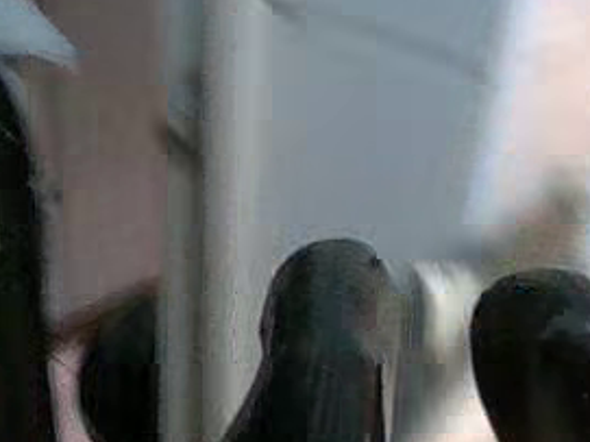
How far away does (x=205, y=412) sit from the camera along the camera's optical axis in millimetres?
495

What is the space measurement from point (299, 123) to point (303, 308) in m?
0.314

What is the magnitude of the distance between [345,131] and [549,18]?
0.109m

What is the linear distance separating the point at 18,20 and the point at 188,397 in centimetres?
21.9

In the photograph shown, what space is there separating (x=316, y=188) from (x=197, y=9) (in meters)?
0.094

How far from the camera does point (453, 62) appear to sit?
33.4 cm

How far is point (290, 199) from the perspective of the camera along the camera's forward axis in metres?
0.419

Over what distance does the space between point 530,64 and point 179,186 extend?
0.185m

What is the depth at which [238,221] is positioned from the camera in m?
0.430

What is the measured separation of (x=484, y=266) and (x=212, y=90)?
0.476 ft

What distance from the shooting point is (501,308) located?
0.313ft

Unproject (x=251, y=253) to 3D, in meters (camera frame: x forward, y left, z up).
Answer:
(0.446, 0.021, -0.016)

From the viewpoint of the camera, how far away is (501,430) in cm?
9.4

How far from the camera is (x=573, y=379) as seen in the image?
0.073 metres

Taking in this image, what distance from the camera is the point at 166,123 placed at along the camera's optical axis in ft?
1.380

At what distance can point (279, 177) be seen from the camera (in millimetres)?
419

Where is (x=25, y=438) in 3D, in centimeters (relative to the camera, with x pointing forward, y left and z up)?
(48.2, 14.3, -11.6)

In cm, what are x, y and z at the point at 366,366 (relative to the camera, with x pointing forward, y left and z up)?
(7.8, -0.6, -1.3)
